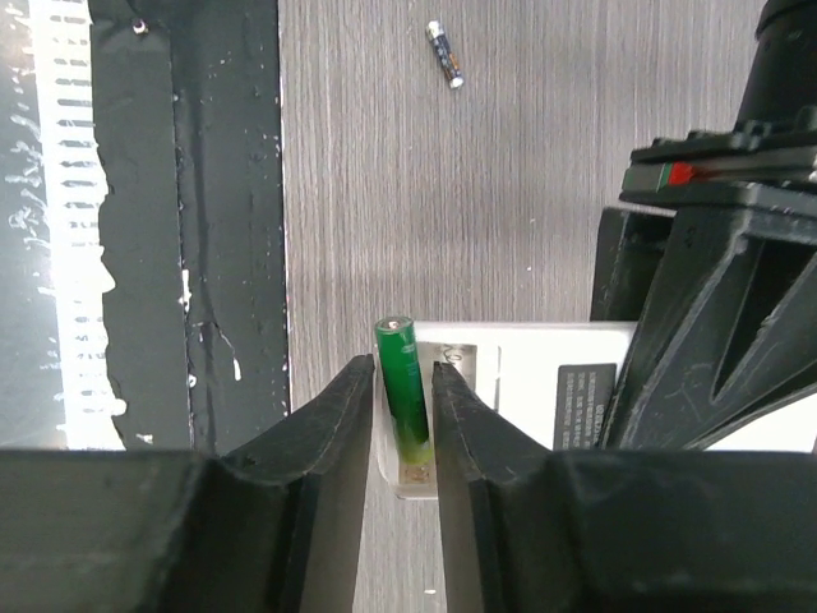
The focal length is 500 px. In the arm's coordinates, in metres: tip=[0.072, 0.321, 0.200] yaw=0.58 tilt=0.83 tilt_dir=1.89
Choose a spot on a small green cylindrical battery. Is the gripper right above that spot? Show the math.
Small green cylindrical battery: pixel (392, 331)
Spot straight below the gripper: (401, 366)
Offset right in the picture ≈ -0.007 m
Offset up in the picture ≈ 0.013 m
Picture right, in the arm's axes = (cos(yaw), sin(yaw)) = (cos(0.58), sin(0.58)) = (0.836, 0.548)
Picture up, in the arm's axes = (-sin(yaw), cos(yaw)) = (-0.548, 0.836)
Move = offset right · picture right + offset up · picture up = -0.007 · (0.836, 0.548) + 0.013 · (-0.548, 0.836) = (-0.013, 0.007) m
Goal = tip + move = (0.072, 0.321) + (-0.013, 0.007) = (0.059, 0.328) m
Distance to move = √((-0.013)² + 0.007²) = 0.015 m
Lined up (within 0.02 m)? 0.015 < 0.02, so yes
